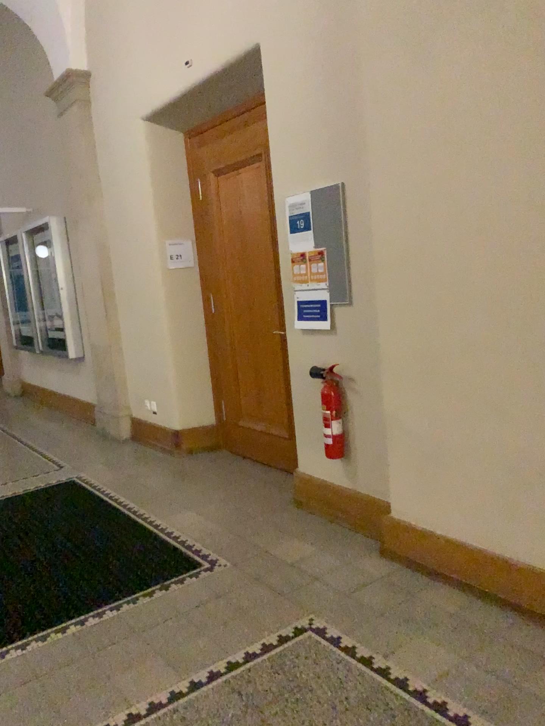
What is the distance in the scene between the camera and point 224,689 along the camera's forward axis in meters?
2.08

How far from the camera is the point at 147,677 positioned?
7.13 feet

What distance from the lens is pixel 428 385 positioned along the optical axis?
2.61 m

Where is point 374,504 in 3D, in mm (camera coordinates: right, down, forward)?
(533, 772, 3113)

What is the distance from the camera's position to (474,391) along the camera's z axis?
95.2 inches

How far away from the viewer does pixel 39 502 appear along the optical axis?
409 cm

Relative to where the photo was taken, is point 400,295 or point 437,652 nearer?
point 437,652

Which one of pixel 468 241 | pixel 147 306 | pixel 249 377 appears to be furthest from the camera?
pixel 147 306

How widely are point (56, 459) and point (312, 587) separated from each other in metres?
3.00

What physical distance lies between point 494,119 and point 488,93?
0.10 meters

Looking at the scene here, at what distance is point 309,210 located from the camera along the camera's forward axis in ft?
10.5

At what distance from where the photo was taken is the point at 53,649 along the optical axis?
239 cm

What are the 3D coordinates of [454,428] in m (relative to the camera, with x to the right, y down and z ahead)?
(0.76, 0.31, 2.53)

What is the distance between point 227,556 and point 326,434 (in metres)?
0.84

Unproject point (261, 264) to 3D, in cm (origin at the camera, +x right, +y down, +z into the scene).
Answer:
(-7, -63, 419)

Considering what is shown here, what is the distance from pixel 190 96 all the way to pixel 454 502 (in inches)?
123

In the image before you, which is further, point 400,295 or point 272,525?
point 272,525

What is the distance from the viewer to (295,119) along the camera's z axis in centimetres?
321

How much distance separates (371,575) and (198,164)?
336 cm

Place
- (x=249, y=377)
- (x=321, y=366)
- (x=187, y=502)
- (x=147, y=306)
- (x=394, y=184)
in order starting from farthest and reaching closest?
(x=147, y=306) → (x=249, y=377) → (x=187, y=502) → (x=321, y=366) → (x=394, y=184)

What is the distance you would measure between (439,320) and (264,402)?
2.11m

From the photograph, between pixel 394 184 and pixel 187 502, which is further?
pixel 187 502

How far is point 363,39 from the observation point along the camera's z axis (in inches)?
104
